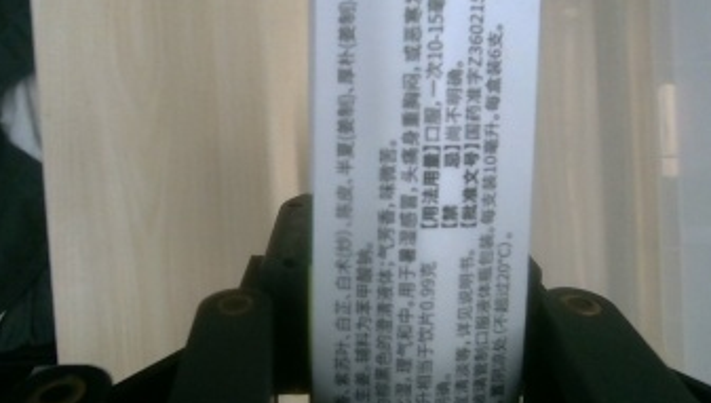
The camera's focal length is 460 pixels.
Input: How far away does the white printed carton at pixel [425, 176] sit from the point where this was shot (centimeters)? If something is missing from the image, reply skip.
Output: 6.5 cm
